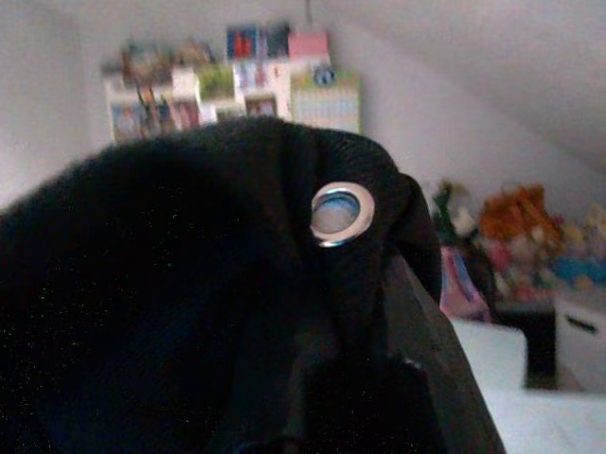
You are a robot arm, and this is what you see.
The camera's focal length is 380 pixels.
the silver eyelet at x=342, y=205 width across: 11mm
